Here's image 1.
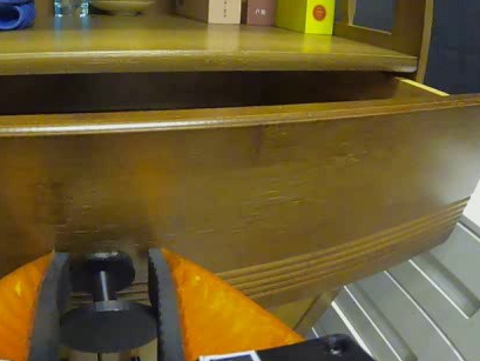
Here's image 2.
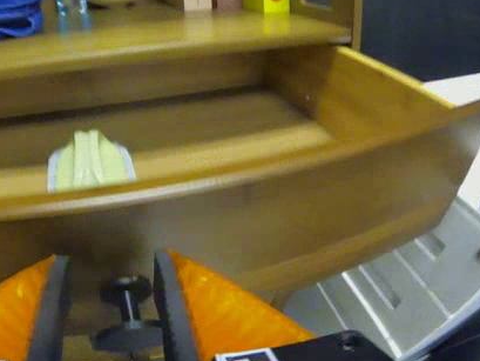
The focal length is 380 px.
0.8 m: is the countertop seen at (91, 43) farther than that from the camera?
No
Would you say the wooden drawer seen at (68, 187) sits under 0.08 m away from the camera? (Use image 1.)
No
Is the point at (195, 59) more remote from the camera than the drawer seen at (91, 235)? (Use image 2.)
Yes
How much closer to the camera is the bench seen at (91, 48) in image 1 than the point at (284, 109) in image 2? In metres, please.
0.280 m
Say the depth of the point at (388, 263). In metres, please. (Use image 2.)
Around 0.466 m
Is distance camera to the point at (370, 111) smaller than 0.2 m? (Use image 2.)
No
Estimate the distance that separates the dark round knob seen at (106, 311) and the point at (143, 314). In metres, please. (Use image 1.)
Around 0.012 m
